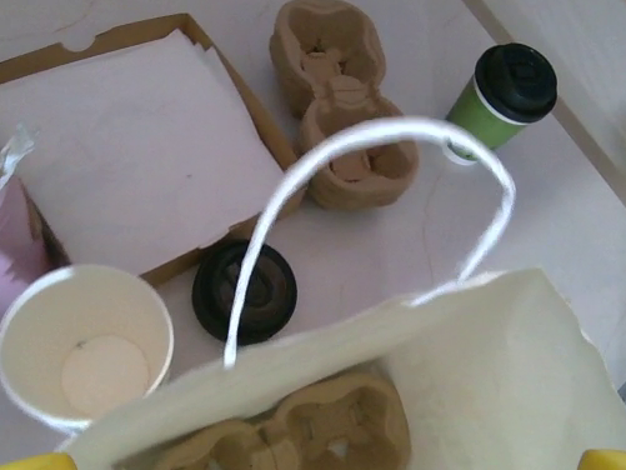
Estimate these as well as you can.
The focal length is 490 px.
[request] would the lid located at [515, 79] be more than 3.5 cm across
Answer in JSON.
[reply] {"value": true}
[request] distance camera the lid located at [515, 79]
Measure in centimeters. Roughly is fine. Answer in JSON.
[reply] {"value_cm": 47}
